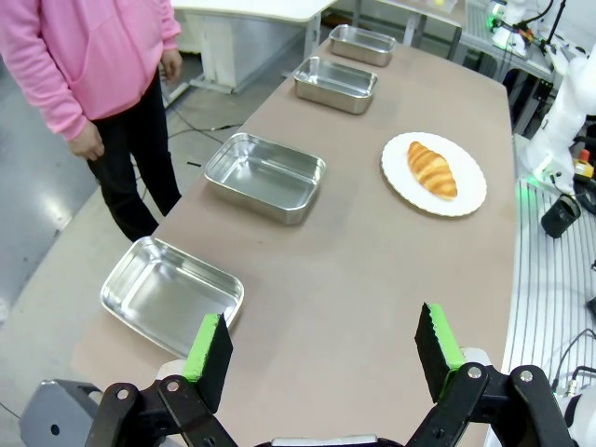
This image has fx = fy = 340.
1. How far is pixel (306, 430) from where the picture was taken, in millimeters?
Approx. 374 millimeters
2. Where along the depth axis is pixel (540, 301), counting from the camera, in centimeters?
Approx. 64.9 centimeters
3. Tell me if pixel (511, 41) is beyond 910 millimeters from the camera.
Yes
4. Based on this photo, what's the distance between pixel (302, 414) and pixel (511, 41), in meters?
Approx. 1.931 meters
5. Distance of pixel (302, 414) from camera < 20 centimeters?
No
